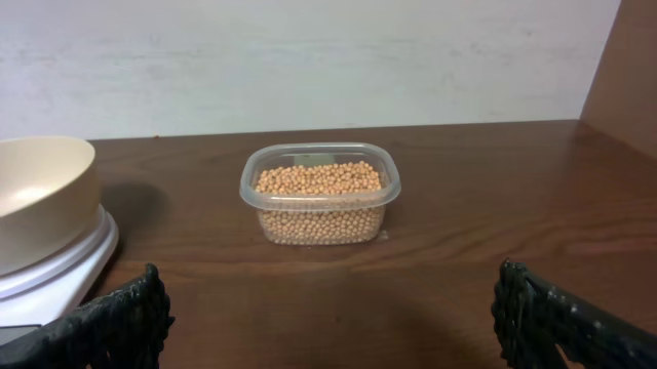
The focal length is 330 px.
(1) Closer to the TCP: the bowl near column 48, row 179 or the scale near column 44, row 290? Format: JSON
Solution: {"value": "scale"}
